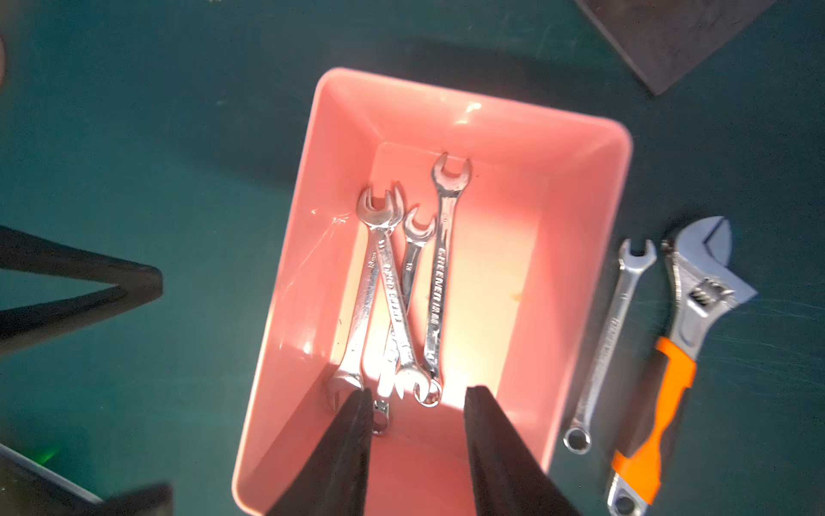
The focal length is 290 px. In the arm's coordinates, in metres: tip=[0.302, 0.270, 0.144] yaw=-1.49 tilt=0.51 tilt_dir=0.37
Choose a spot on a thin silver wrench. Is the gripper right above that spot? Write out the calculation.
Thin silver wrench: pixel (634, 264)
Going straight down, the gripper lands at: (438, 324)
Offset right in the picture ~ 0.138 m
Offset up in the picture ~ 0.045 m
Picture right, in the arm's axes = (cos(yaw), sin(yaw)) = (cos(-1.49), sin(-1.49)) = (0.081, -0.997)
Picture up, in the arm's axes = (-sin(yaw), cos(yaw)) = (0.997, 0.081)
Move = offset right * picture right + offset up * picture up = 0.138 * (0.081, -0.997) + 0.045 * (0.997, 0.081) = (0.056, -0.134) m
Target = tip + move = (0.302, 0.270) + (0.056, -0.134) = (0.358, 0.136) m
Distance to move = sqrt(0.056**2 + (-0.134)**2) = 0.145 m
Lined up (within 0.02 m)? 0.145 >= 0.02, so no
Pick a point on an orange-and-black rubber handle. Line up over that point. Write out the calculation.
Orange-and-black rubber handle: pixel (651, 423)
Going straight down, the gripper lands at: (438, 324)
Offset right in the picture ~ 0.146 m
Offset up in the picture ~ -0.056 m
Picture right, in the arm's axes = (cos(yaw), sin(yaw)) = (cos(-1.49), sin(-1.49)) = (0.081, -0.997)
Picture up, in the arm's axes = (-sin(yaw), cos(yaw)) = (0.997, 0.081)
Move = offset right * picture right + offset up * picture up = 0.146 * (0.081, -0.997) + (-0.056) * (0.997, 0.081) = (-0.044, -0.150) m
Target = tip + move = (0.302, 0.270) + (-0.044, -0.150) = (0.258, 0.120) m
Distance to move = sqrt((-0.044)**2 + (-0.150)**2) = 0.156 m
Lined up before moving (within 0.02 m)? 0.156 >= 0.02, so no
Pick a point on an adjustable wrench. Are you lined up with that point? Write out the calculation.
Adjustable wrench: pixel (709, 289)
Going straight down, the gripper lands at: (438, 324)
Offset right in the picture ~ 0.183 m
Offset up in the picture ~ 0.030 m
Picture right, in the arm's axes = (cos(yaw), sin(yaw)) = (cos(-1.49), sin(-1.49)) = (0.081, -0.997)
Picture up, in the arm's axes = (-sin(yaw), cos(yaw)) = (0.997, 0.081)
Move = offset right * picture right + offset up * picture up = 0.183 * (0.081, -0.997) + 0.030 * (0.997, 0.081) = (0.045, -0.180) m
Target = tip + move = (0.302, 0.270) + (0.045, -0.180) = (0.347, 0.090) m
Distance to move = sqrt(0.045**2 + (-0.180)**2) = 0.186 m
Lined up (within 0.02 m)? 0.186 >= 0.02, so no
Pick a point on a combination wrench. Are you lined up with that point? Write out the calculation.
Combination wrench: pixel (382, 221)
Going straight down, the gripper lands at: (438, 324)
Offset right in the picture ~ -0.044 m
Offset up in the picture ~ 0.075 m
Picture right, in the arm's axes = (cos(yaw), sin(yaw)) = (cos(-1.49), sin(-1.49)) = (0.081, -0.997)
Picture up, in the arm's axes = (-sin(yaw), cos(yaw)) = (0.997, 0.081)
Move = offset right * picture right + offset up * picture up = -0.044 * (0.081, -0.997) + 0.075 * (0.997, 0.081) = (0.071, 0.050) m
Target = tip + move = (0.302, 0.270) + (0.071, 0.050) = (0.373, 0.320) m
Distance to move = sqrt(0.071**2 + 0.050**2) = 0.087 m
Lined up (within 0.02 m)? 0.087 >= 0.02, so no
